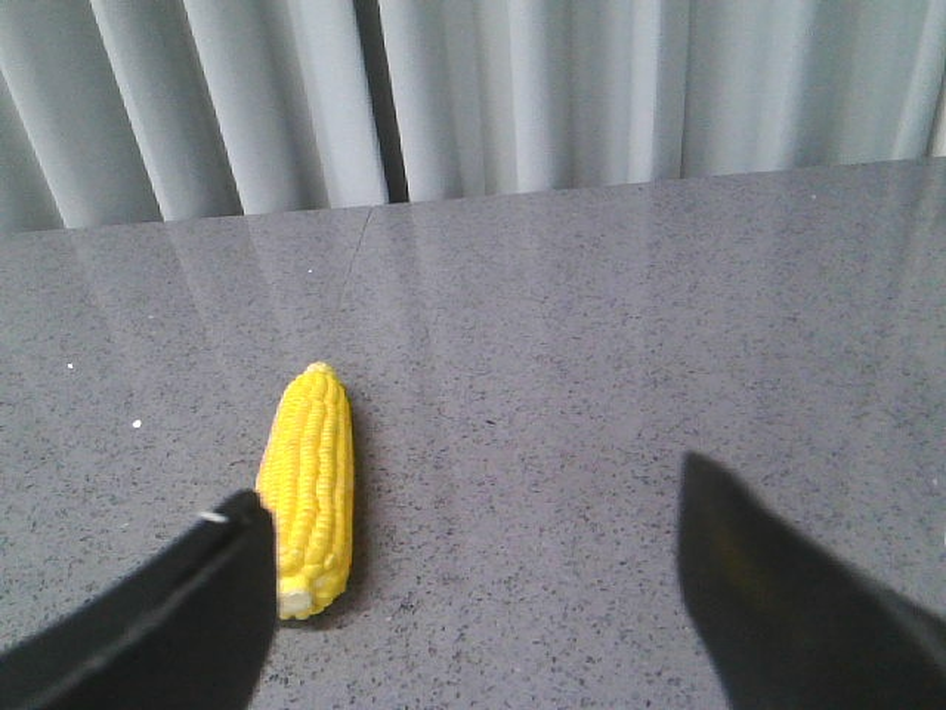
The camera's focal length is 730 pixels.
<question>Could you tell me how far to the left or right the corn at (306, 469) is from the fingers?</question>
<answer>Left 3.3 in</answer>
<question>how far away is the corn at (306, 469) from the camera in this shot</question>
<answer>14.1 in</answer>
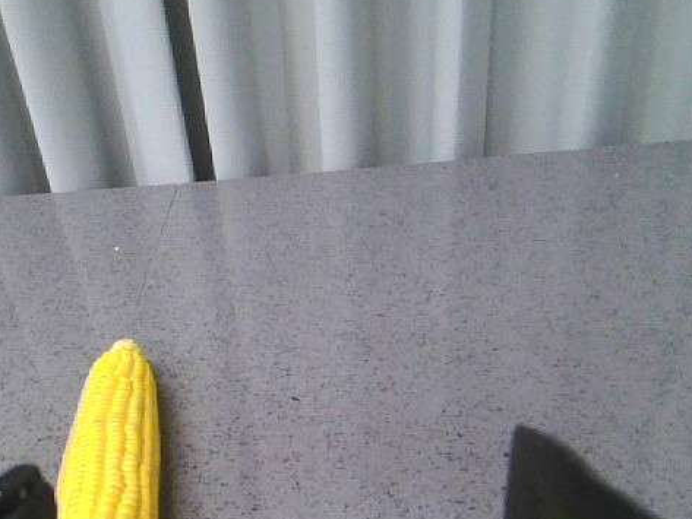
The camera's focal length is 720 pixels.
<question>Could you tell me how far to the left or right the corn at (108, 475) is from the fingers?</question>
<answer>Left 3.2 in</answer>
<question>how far away is the corn at (108, 475) from the camera in this shot</question>
<answer>13.4 in</answer>
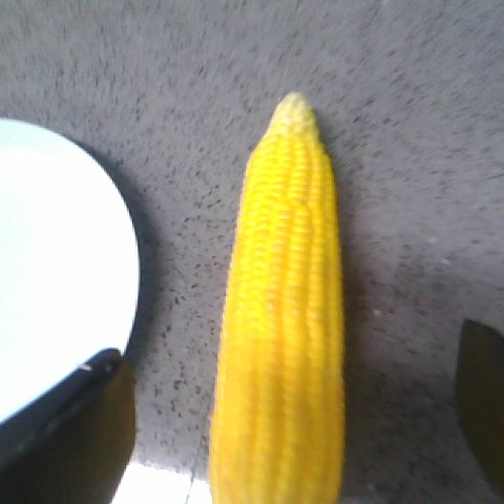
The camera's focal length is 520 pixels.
<question>Could you tell me how far to the left or right the corn at (276, 436) is from the fingers?</question>
<answer>Left 0.3 in</answer>
<question>how far away is the corn at (276, 436) from the camera in this shot</question>
<answer>7.1 in</answer>
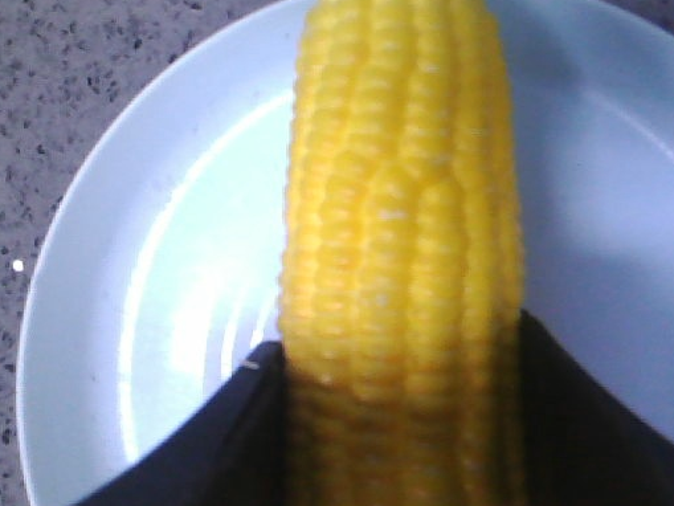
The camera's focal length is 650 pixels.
<question>Could you tell me how far to the left or right the plate at (672, 203) is from the fingers?</question>
<answer>Right 2.3 in</answer>
<question>how far away is the plate at (672, 203) from the camera in this shot</question>
<answer>5.8 in</answer>
